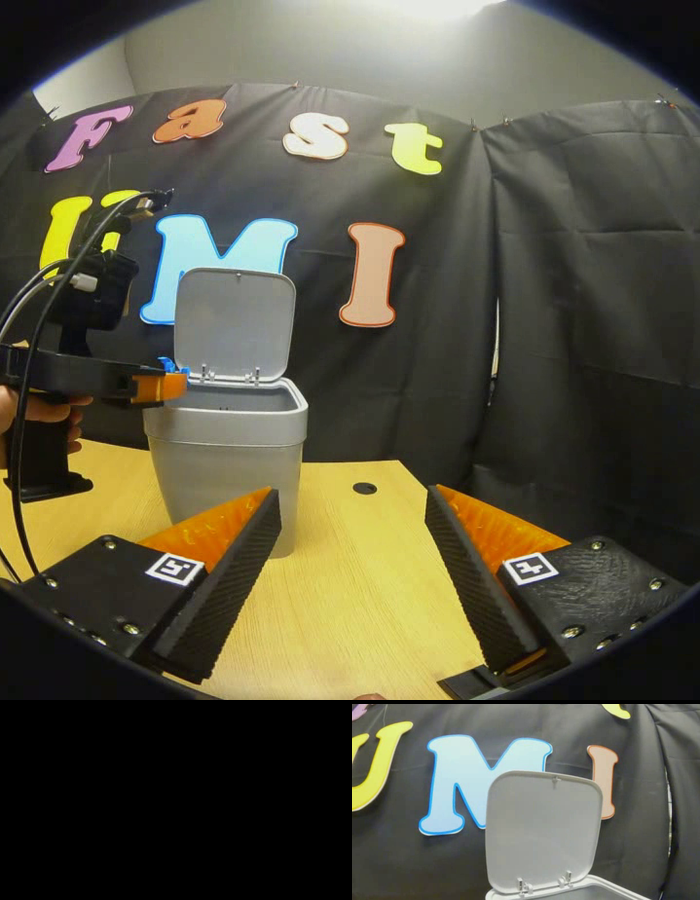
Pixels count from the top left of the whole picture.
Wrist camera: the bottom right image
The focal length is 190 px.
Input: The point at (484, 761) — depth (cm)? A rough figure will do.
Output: Close to 54 centimetres.
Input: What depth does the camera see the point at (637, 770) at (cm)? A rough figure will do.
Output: 76 centimetres, roughly.
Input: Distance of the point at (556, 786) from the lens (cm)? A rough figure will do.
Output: Approximately 30 centimetres.
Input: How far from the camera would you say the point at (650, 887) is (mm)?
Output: About 643 millimetres.
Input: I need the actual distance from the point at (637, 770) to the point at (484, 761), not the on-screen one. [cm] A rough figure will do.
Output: Roughly 68 centimetres in a straight line.
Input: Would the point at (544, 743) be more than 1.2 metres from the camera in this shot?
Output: no
